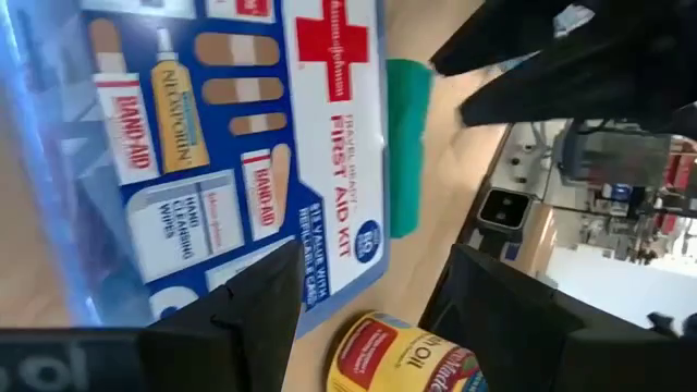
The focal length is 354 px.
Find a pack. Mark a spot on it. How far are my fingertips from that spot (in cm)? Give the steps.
Where the fingertips would meet: at (382, 260), depth ≈ 11.0 cm
Pack: at (252, 131), depth ≈ 11.4 cm
Ahead = object depth − fingertip depth = 11.4 − 11.0 = 0.4 cm
Right of the fingertips ≈ -4.2 cm
Down from the fingertips ≈ -4.1 cm
Total distance = √(ahead² + right² + down²) = √(0.4² + (-4.2)² + (-4.1)²) = 5.9 cm
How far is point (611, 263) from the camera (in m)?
2.872
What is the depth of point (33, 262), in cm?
10.9
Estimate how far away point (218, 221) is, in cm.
10.9
